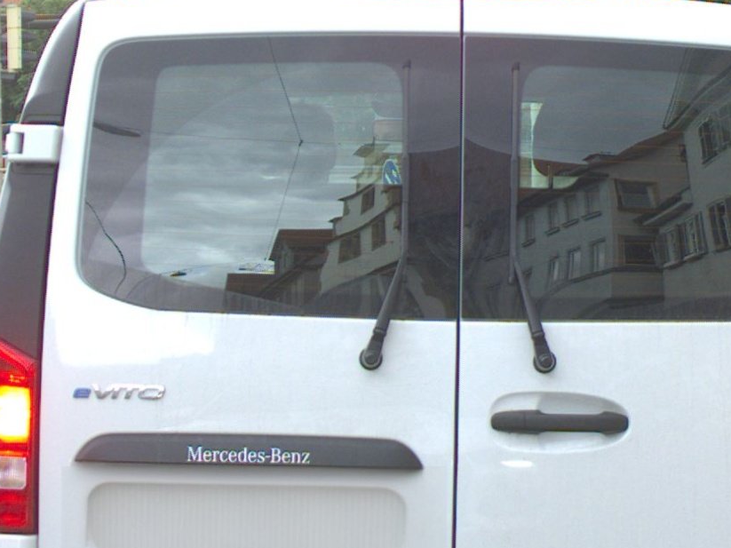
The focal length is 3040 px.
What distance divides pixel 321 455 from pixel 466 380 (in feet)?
0.90

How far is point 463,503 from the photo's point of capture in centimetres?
516

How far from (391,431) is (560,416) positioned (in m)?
0.29

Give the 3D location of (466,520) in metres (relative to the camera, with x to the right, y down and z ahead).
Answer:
(0.17, 0.41, 5.15)

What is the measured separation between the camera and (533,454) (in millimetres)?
5162

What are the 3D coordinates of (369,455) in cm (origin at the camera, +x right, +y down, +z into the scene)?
(1, 30, 514)

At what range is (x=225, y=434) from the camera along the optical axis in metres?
5.14

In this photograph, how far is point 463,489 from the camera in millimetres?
5174

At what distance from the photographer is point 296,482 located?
5155 mm

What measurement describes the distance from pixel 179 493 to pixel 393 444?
0.37 m

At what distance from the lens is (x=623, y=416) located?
17.0ft

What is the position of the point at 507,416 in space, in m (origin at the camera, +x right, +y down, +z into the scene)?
(0.24, 0.24, 5.16)

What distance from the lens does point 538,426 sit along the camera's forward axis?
203 inches

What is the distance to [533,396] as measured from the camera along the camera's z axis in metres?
5.16

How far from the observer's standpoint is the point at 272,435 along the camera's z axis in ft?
16.9
